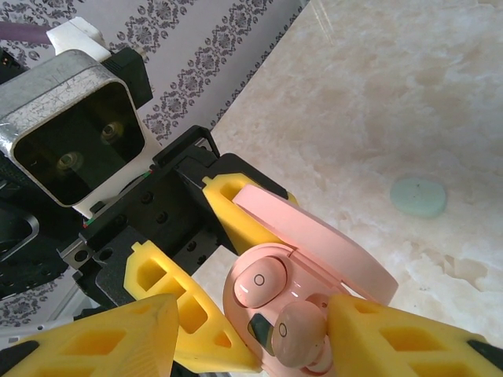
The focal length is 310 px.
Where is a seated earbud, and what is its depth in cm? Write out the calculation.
Position in the image: (299, 333)
Edges: (273, 334), (325, 334)
Apparent size = 325 - 273 = 52 px
True size ≈ 1.6 cm
Depth = focal length · true size / apparent size = 310 · 1.6 / 52 = 9.5 cm
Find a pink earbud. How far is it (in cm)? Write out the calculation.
Position in the image: (262, 280)
Edges: (238, 299), (283, 265)
Apparent size = √((283 - 238)² + (299 - 265)²) = 56 px
True size ≈ 2.1 cm
Depth = focal length · true size / apparent size = 310 · 2.1 / 56 = 11.6 cm
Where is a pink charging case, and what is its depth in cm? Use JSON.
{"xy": [278, 288], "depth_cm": 11.2}
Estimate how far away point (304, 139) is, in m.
0.519
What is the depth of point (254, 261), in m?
0.121
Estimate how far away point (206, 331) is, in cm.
11.1
